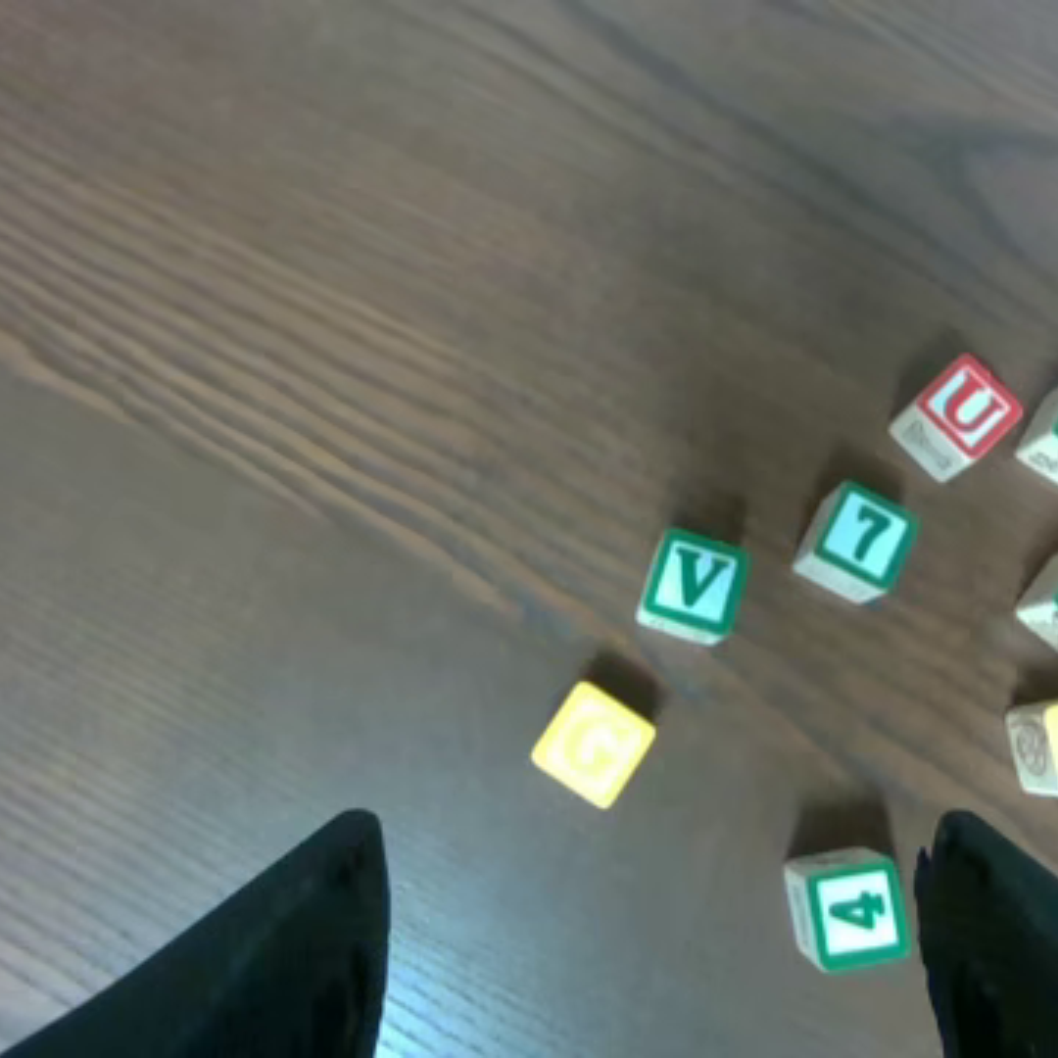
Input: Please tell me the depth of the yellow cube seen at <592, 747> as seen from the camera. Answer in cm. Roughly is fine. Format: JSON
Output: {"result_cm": 30}
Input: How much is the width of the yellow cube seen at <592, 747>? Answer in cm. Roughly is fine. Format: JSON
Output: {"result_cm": 3}
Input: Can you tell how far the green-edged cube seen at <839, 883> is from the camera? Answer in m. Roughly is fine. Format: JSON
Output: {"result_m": 0.30}
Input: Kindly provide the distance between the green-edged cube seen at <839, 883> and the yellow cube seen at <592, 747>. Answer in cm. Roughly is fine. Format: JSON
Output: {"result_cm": 9}
